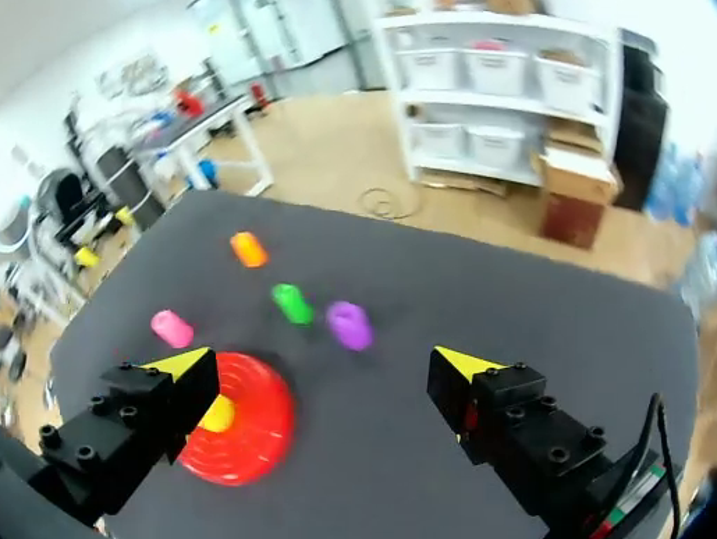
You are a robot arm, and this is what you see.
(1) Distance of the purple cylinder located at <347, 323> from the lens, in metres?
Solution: 0.317 m
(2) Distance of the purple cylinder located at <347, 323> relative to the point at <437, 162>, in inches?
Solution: 60.7 in
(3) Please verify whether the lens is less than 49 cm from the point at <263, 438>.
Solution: yep
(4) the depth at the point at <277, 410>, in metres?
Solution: 0.286 m
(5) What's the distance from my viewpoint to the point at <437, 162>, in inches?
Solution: 63.4 in
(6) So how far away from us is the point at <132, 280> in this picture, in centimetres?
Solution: 53.4 cm
